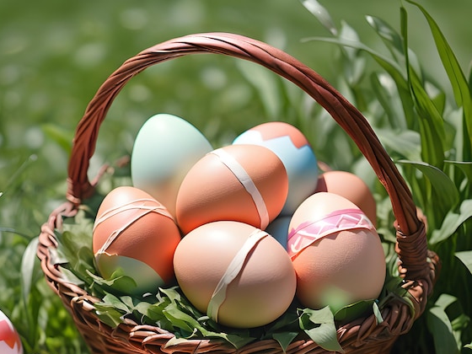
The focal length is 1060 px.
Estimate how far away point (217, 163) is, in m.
0.51
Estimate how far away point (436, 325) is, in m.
0.54
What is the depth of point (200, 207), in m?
0.51
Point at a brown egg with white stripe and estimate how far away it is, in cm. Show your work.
Position in the image: (235, 273)
Edges: (177, 245), (292, 301)
Apparent size = √((292 - 177)² + (301 - 245)²) = 128 px
Real size ≈ 5.8 cm
Distance from the camera = focal length · real size / apparent size = 1060 · 5.8 / 128 = 48.0 cm
